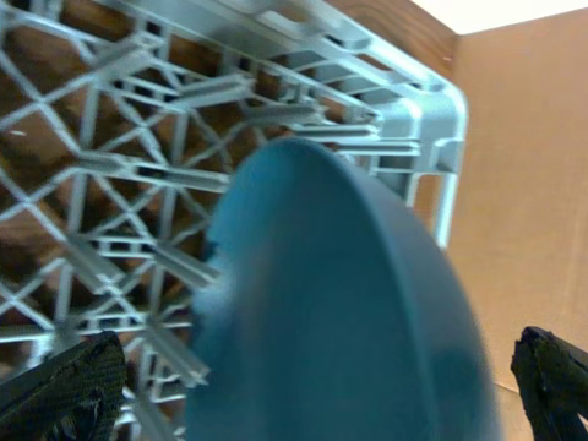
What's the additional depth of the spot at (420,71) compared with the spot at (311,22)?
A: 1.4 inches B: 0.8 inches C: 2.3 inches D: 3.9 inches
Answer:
C
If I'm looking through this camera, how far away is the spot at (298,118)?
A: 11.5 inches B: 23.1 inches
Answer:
A
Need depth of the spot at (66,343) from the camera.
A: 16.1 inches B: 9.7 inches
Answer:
B
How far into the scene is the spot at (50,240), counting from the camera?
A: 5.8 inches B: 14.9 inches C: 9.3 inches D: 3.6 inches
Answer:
C
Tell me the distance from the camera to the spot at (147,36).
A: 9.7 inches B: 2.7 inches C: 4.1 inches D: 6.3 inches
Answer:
A
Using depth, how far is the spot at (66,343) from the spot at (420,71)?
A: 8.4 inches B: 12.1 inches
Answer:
B
